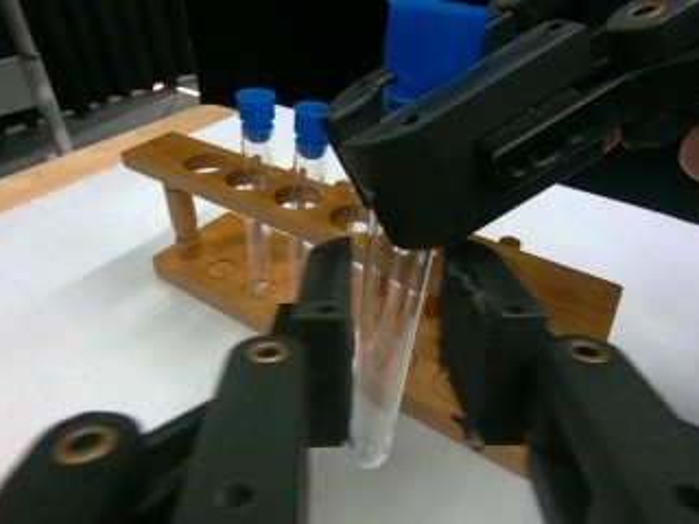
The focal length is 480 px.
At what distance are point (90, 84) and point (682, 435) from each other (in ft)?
7.998

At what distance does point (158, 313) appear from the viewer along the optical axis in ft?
0.902

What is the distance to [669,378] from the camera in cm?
24.6

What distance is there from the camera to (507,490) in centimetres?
19.8

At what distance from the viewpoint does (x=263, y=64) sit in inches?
50.63

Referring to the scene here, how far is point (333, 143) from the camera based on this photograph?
95 mm

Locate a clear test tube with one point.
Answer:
(385,337)

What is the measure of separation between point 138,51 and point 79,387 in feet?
7.607

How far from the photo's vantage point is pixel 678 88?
0.236 ft

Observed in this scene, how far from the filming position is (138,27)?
2108 millimetres

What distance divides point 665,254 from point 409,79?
12.93 inches

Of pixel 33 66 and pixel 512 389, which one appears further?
pixel 33 66

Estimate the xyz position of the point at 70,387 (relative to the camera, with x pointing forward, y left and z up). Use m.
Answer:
(0.233, 0.137, -0.062)

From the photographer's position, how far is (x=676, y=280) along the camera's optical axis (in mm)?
311

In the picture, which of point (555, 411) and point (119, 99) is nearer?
point (555, 411)

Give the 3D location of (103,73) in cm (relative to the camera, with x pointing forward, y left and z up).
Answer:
(207.9, 107.7, 82.9)

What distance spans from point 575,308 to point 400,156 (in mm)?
118

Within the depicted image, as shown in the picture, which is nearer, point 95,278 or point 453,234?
point 453,234
